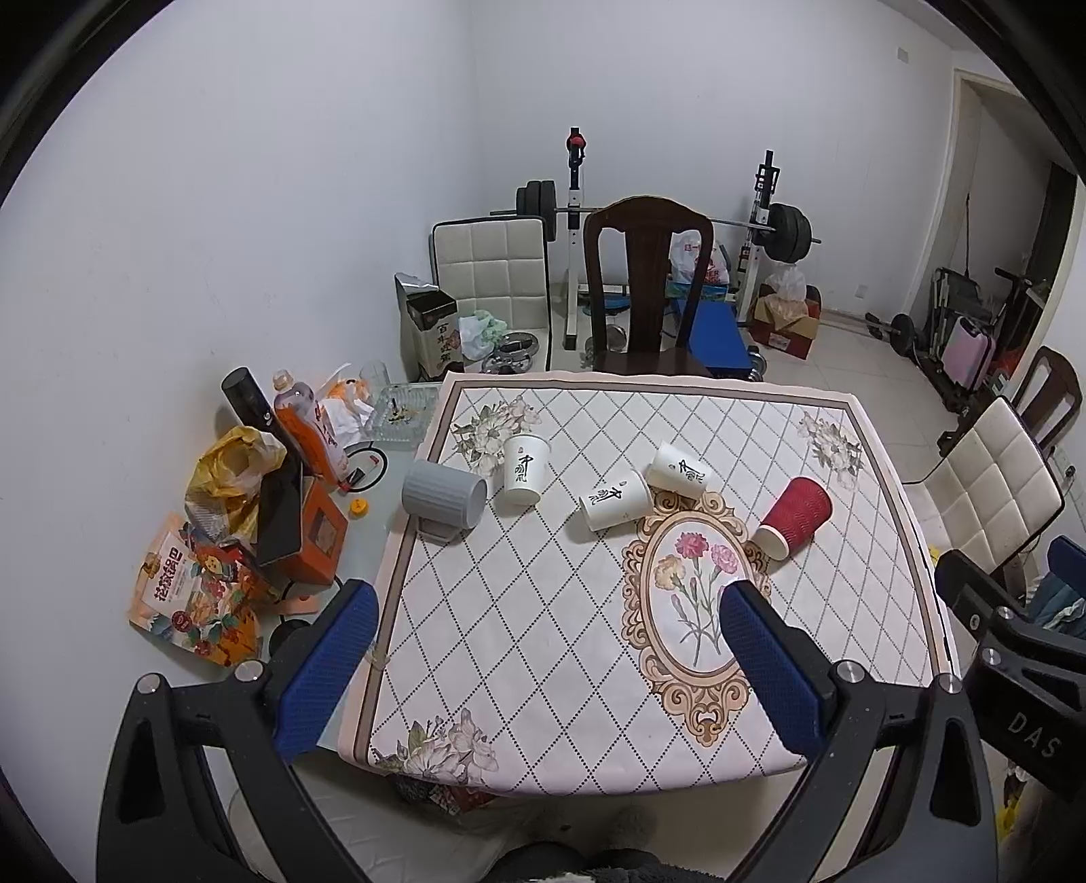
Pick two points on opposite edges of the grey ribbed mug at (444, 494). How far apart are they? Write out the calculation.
Real size ≈ 8.2 cm
Opposite edges: (436, 523), (452, 468)
Size in the image = √((452 - 436)² + (523 - 468)²) = 57 px
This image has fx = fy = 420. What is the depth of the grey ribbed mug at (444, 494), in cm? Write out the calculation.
Distance from the camera = focal length · real size / size in the image = 420 · 8.2 / 57 = 60.4 cm
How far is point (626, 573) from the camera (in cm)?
55.1
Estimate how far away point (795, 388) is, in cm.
78.8
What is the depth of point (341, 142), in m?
0.661
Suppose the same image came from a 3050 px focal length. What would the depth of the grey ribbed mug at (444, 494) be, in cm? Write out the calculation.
Distance from the camera = focal length · real size / size in the image = 3050 · 8.2 / 57 = 438.8 cm
